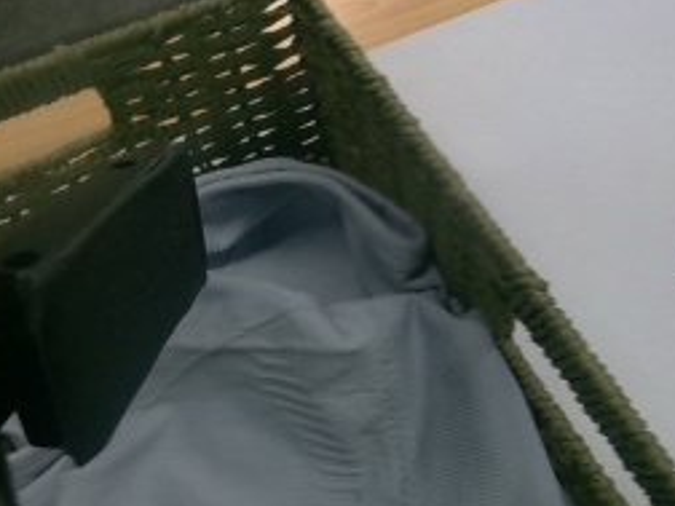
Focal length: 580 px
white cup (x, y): no white cup in this image
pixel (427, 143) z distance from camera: 179 mm
